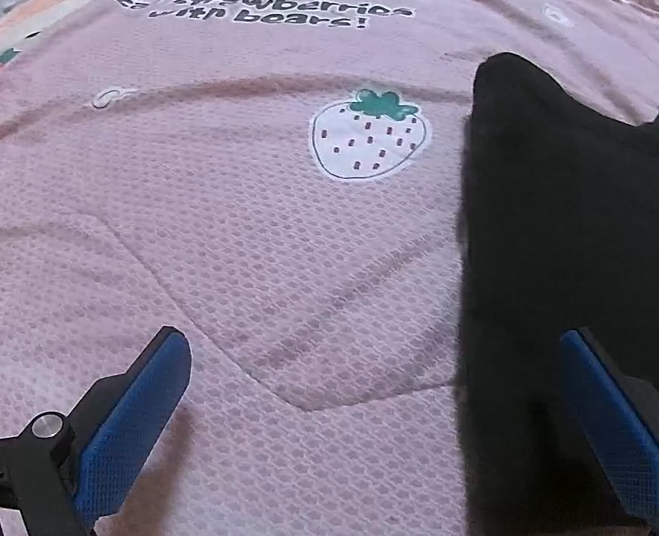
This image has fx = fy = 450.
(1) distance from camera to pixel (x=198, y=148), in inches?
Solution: approximately 8.2 inches
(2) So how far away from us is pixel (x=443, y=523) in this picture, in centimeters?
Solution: approximately 11.4 centimeters
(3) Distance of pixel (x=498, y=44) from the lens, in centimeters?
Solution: approximately 28.9 centimeters
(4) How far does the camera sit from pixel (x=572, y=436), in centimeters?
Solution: approximately 11.4 centimeters
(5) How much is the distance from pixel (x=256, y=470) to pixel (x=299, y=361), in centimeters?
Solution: approximately 4.0 centimeters
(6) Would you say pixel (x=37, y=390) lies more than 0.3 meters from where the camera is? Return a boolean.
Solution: false
